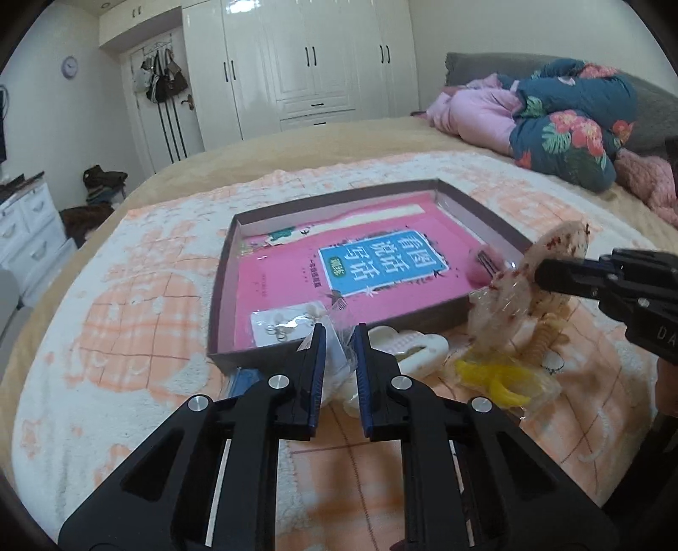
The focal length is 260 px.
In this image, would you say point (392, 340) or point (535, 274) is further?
point (392, 340)

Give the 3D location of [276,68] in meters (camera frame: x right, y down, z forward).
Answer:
(-0.597, -1.944, 1.923)

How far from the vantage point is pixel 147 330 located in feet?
0.702

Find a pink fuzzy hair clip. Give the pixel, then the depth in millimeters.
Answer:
(485, 265), 215 millimeters

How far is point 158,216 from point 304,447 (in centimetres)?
57.4

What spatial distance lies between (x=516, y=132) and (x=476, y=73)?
135.9 centimetres

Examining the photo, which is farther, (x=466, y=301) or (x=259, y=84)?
(x=259, y=84)

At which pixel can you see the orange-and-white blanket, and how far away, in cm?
(127, 322), 22.4 cm

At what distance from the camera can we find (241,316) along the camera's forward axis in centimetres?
22.8

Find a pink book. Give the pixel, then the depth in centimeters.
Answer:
(382, 271), 25.6 centimeters

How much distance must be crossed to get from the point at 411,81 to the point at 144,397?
3.229 metres

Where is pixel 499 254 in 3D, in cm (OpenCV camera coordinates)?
(15.2, -1.4, 21.4)

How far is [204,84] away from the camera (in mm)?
1784

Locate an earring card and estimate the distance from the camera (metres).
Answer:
(280,329), 0.195 metres

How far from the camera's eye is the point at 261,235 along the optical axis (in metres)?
0.346

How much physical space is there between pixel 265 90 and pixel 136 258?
8.019 ft

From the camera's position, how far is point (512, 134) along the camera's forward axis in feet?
1.904

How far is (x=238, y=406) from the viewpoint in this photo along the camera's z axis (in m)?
0.064

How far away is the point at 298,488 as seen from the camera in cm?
10.7

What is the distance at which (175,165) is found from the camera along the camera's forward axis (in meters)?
1.142

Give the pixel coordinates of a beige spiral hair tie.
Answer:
(547, 335)

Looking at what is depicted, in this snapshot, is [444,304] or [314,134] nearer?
[444,304]

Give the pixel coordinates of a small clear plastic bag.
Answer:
(339, 360)
